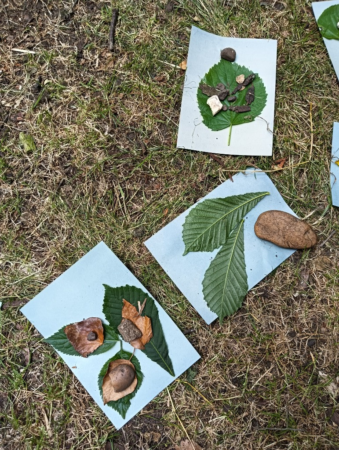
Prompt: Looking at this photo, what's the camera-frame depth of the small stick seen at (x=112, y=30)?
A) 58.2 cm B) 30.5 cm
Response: A)

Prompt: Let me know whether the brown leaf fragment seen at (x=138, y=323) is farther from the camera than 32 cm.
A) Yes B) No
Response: A)

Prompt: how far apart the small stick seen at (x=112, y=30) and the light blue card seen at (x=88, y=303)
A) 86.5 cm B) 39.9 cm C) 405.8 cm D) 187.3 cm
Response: B)

